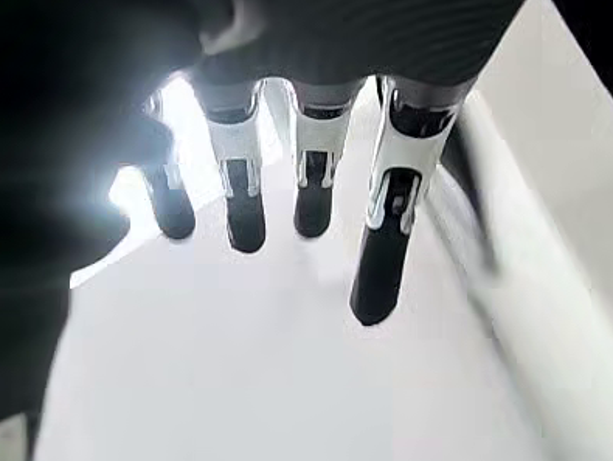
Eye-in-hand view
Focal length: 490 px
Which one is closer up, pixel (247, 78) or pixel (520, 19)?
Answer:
Pixel (247, 78)
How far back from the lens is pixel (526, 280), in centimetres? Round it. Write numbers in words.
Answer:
Thirty-one centimetres
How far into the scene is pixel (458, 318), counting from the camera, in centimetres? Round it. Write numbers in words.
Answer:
Seventy-five centimetres
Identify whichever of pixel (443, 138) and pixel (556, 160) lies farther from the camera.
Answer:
Pixel (556, 160)
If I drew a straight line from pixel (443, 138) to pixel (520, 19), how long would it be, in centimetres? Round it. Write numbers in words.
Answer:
Fifteen centimetres
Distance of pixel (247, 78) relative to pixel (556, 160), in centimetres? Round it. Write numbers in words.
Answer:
Seventeen centimetres
